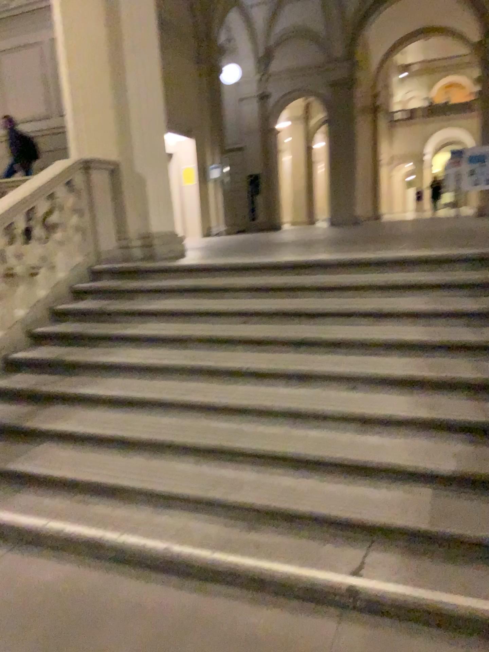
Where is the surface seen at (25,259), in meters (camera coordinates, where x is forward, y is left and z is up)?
(4.59, 1.85, 0.50)

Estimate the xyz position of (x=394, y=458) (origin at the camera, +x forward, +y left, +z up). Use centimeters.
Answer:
(277, -78, -72)

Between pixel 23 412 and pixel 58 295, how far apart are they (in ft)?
5.25

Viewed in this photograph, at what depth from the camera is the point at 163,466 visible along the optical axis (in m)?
3.03

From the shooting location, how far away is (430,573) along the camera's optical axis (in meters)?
2.28

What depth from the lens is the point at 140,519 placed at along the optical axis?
9.36 feet

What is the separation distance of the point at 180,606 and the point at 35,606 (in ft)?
2.18

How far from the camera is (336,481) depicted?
2.73 meters

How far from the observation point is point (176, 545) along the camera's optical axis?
2.64 m

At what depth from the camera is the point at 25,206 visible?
4551 mm

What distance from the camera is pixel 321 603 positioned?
2.35m

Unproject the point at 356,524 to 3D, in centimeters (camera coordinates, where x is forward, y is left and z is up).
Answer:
(259, -54, -99)

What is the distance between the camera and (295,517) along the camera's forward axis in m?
2.74

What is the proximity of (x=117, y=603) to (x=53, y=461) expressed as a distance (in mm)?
1097

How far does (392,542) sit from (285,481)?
59 centimetres

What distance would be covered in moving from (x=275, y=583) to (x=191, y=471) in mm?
770

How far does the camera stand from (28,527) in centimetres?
294
